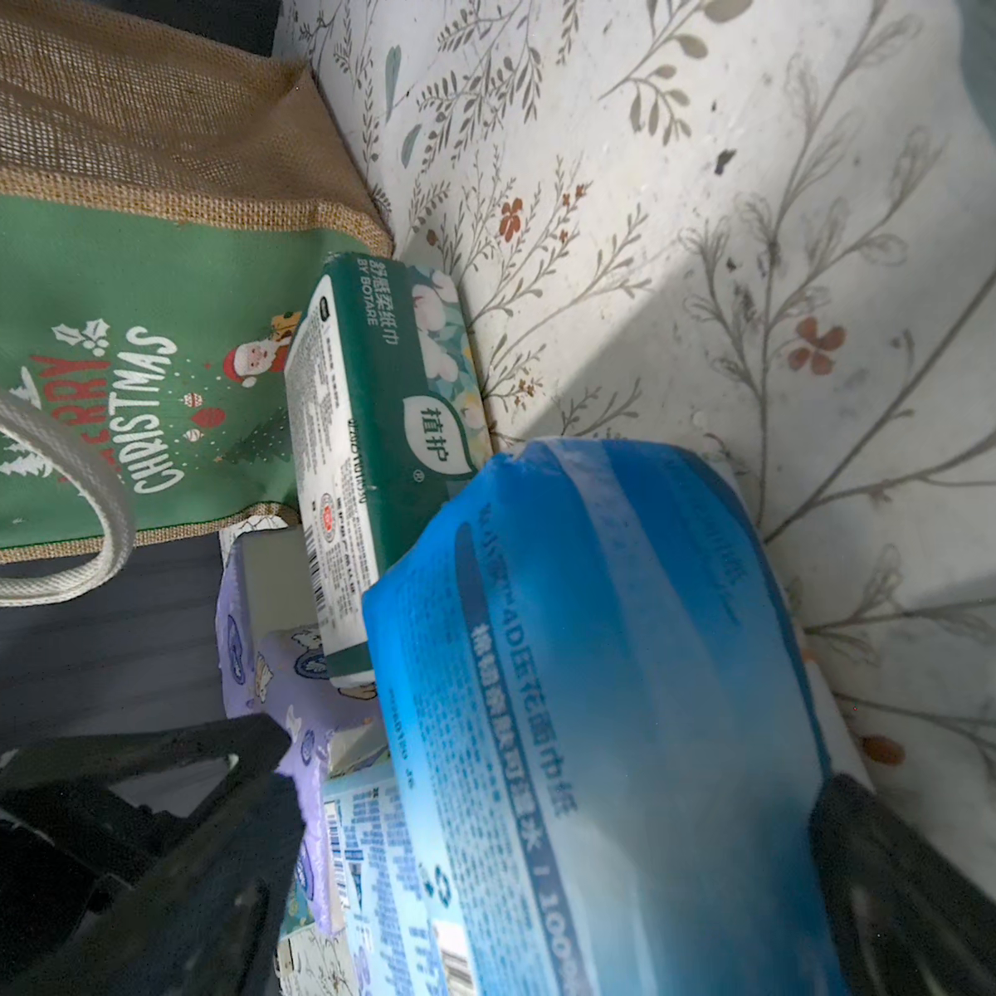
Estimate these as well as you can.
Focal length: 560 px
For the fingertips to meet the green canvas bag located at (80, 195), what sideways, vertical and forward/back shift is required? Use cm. Move the gripper 19 cm left, 9 cm up and 18 cm forward.
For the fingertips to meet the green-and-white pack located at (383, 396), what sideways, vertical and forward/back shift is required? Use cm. Move the gripper 6 cm left, 3 cm up and 12 cm forward.
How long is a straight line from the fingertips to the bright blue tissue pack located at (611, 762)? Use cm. Roughly 2 cm.
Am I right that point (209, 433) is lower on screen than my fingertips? No.
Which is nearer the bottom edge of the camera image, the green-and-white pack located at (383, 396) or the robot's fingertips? The robot's fingertips are closer to the bottom edge than the green-and-white pack located at (383, 396).
